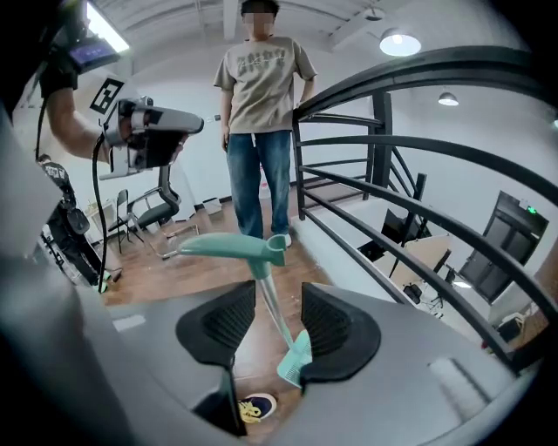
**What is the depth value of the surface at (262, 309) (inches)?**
25.3 in

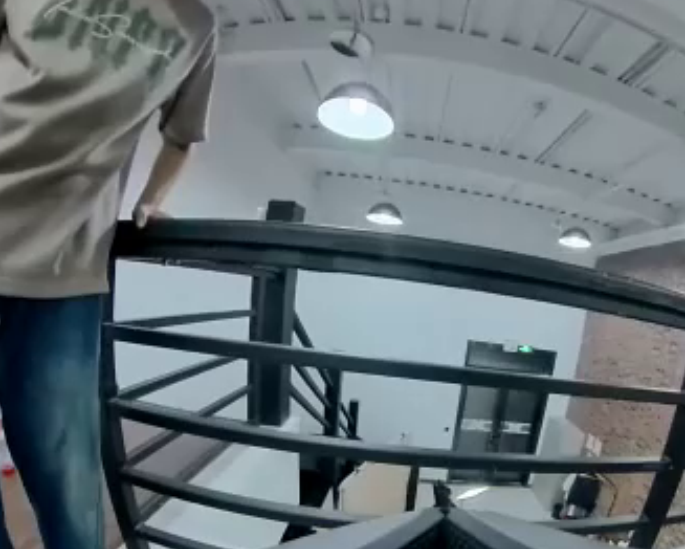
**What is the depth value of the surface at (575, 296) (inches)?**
18.4 in

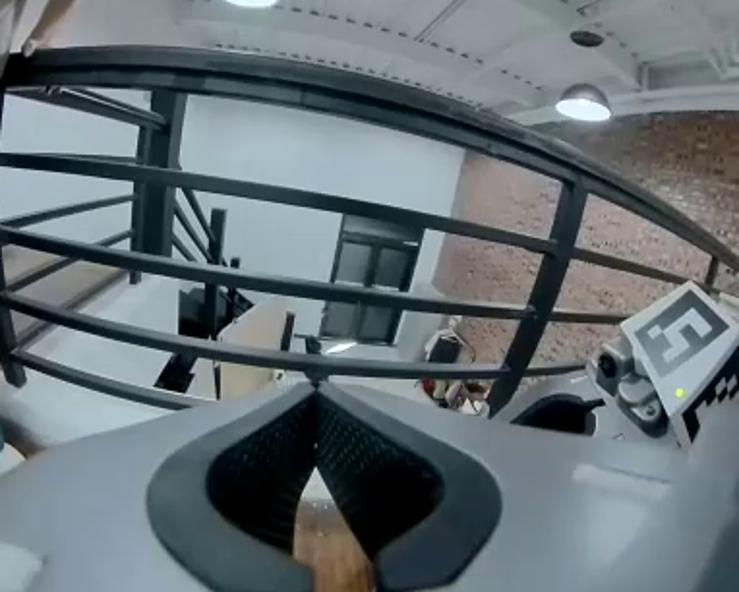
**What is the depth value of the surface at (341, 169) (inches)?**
193.0 in

